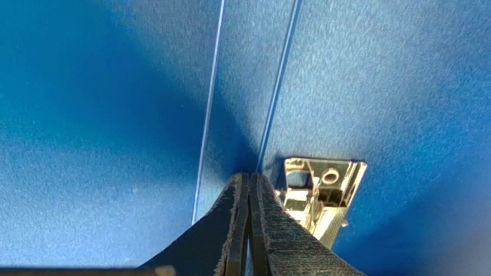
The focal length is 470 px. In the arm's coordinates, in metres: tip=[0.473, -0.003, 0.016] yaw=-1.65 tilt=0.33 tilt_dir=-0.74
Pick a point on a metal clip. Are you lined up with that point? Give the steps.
Metal clip: at (322, 181)
Going straight down, the gripper lands at: (247, 182)
Offset right in the picture ≈ 0.025 m
Offset up in the picture ≈ -0.003 m
Picture right, in the arm's axes = (cos(yaw), sin(yaw)) = (cos(-1.65), sin(-1.65)) = (-0.079, -0.997)
Picture up, in the arm's axes = (-sin(yaw), cos(yaw)) = (0.997, -0.079)
Move = offset right · picture right + offset up · picture up = 0.025 · (-0.079, -0.997) + (-0.003) · (0.997, -0.079) = (-0.005, -0.025) m
New position = tip + move = (0.473, -0.003) + (-0.005, -0.025) = (0.468, -0.028) m
Length of the move = √((-0.005)² + (-0.025)²) = 0.025 m
Lined up (within 0.02 m)? 0.025 ≥ 0.02, so no
